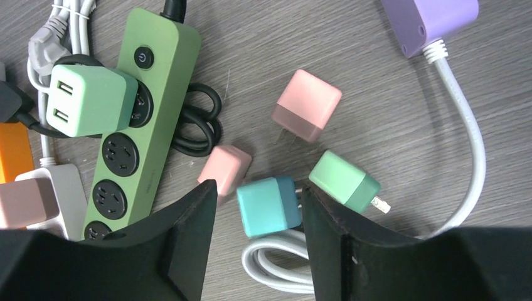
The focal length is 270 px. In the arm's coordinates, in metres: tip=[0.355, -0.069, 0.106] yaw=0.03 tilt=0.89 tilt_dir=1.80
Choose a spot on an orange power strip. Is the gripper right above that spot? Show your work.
Orange power strip: at (15, 150)
Where the gripper would land: (279, 175)
Error right in the image ≈ -0.289 m
Error up in the image ≈ 0.020 m
Image right, in the arm's axes = (cos(yaw), sin(yaw)) = (cos(0.03), sin(0.03)) = (1.000, 0.030)
Image up, in the arm's axes = (-sin(yaw), cos(yaw)) = (-0.030, 1.000)
Move = error right · image right + error up · image up = -0.289 · (1.000, 0.030) + 0.020 · (-0.030, 1.000) = (-0.290, 0.011) m
Target = tip + move = (0.355, -0.069) + (-0.290, 0.011) = (0.065, -0.058) m
Distance to move = √((-0.290)² + 0.011²) = 0.290 m
Lined up (within 0.02 m)? 0.290 ≥ 0.02, so no
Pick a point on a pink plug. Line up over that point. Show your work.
Pink plug: at (309, 100)
Where the gripper would land: (279, 175)
Error right in the image ≈ 0.025 m
Error up in the image ≈ 0.057 m
Image right, in the arm's axes = (cos(yaw), sin(yaw)) = (cos(0.03), sin(0.03)) = (1.000, 0.030)
Image up, in the arm's axes = (-sin(yaw), cos(yaw)) = (-0.030, 1.000)
Move = error right · image right + error up · image up = 0.025 · (1.000, 0.030) + 0.057 · (-0.030, 1.000) = (0.023, 0.058) m
Target = tip + move = (0.355, -0.069) + (0.023, 0.058) = (0.378, -0.011) m
Distance to move = √(0.023² + 0.058²) = 0.062 m
Already lined up (within 0.02 m)? 0.062 ≥ 0.02, so no
